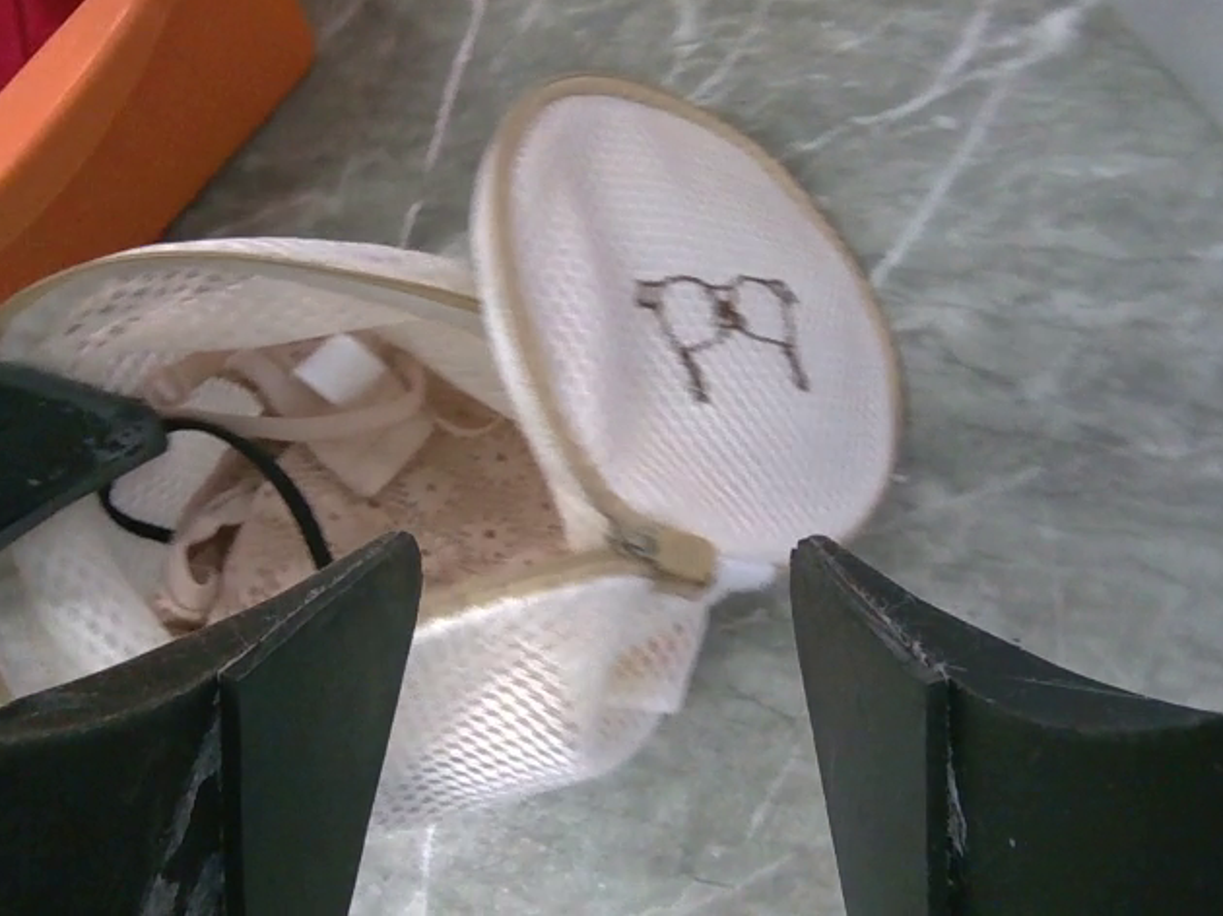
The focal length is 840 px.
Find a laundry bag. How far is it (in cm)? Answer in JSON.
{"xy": [594, 406], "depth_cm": 20.2}
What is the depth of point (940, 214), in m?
0.308
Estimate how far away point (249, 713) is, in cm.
8.5
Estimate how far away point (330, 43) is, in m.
0.368
